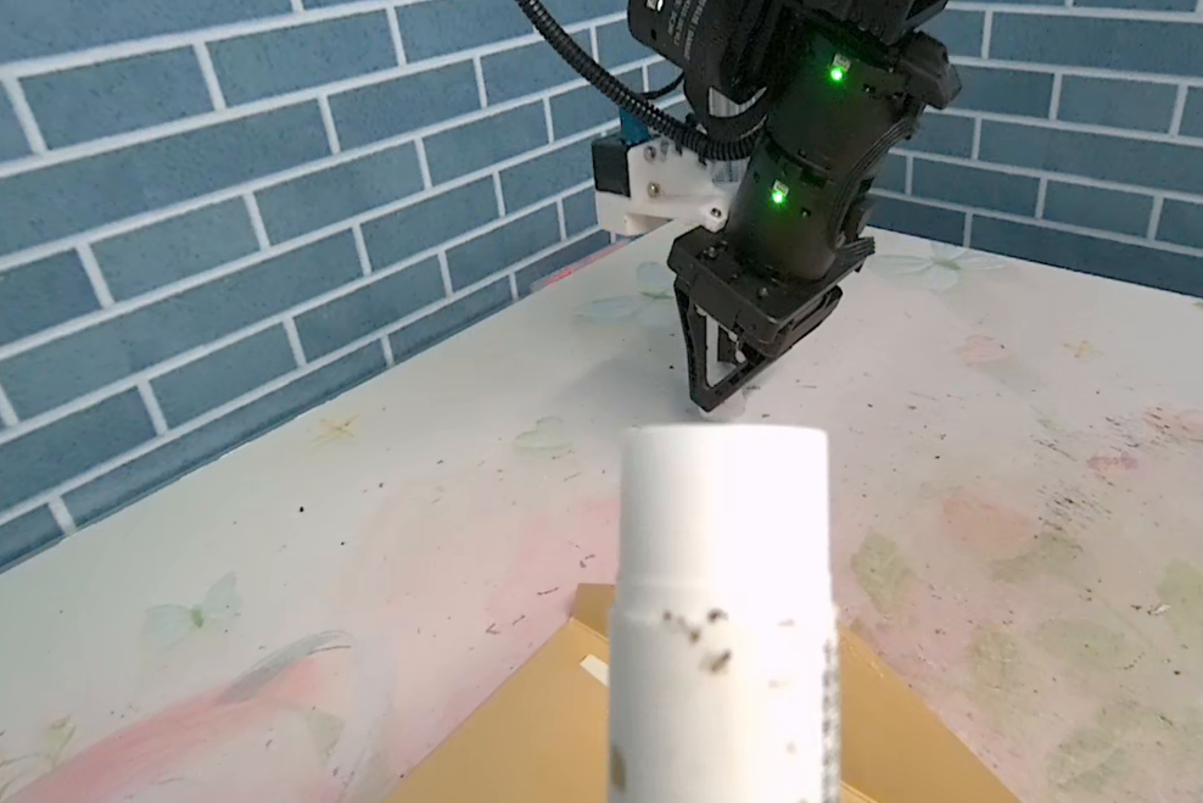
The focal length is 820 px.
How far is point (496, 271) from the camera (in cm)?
68.2
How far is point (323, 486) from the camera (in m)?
0.475
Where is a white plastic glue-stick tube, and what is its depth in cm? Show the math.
Location: (727, 617)
Endpoints: (611, 732), (838, 734)
Size in pixels = sqrt((838 - 611)^2 + (734 - 732)^2) = 227 px
Real size ≈ 2.3 cm
Distance from the camera = focal length * real size / size in pixels = 820 * 2.3 / 227 = 8.3 cm
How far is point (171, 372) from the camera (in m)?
0.503
